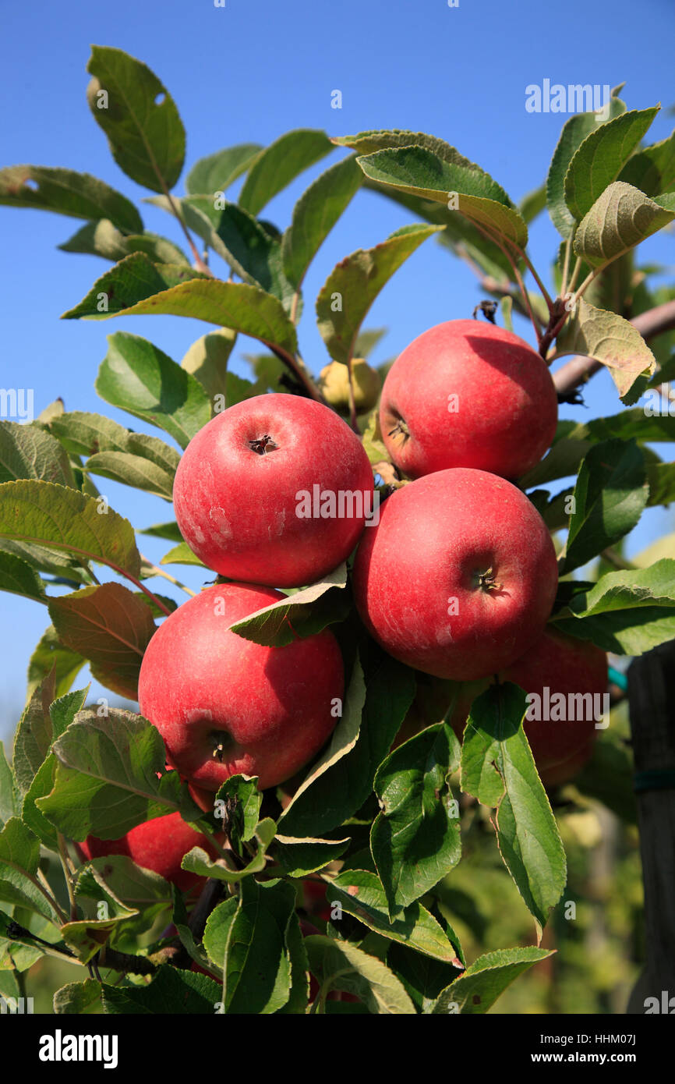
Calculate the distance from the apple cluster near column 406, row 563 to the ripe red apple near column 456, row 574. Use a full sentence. The distance separating the apple cluster near column 406, row 563 and the ripe red apple near column 456, row 574 is roughly 0.019 meters.
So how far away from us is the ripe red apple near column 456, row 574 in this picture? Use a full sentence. Looking through the camera, the ripe red apple near column 456, row 574 is about 0.433 meters away.
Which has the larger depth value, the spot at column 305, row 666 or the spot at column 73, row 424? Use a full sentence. From the camera's viewpoint, the farther of the spot at column 305, row 666 and the spot at column 73, row 424 is the spot at column 73, row 424.
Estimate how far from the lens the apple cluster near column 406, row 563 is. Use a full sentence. The depth at the apple cluster near column 406, row 563 is 0.434 meters.
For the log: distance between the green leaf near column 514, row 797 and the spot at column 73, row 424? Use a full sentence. The Euclidean distance from the green leaf near column 514, row 797 to the spot at column 73, row 424 measures 0.263 meters.
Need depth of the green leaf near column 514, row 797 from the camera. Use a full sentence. The distance between the lens and the green leaf near column 514, row 797 is 0.435 meters.
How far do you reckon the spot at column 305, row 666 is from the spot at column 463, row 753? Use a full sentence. The straight-line distance between the spot at column 305, row 666 and the spot at column 463, row 753 is 0.068 meters.
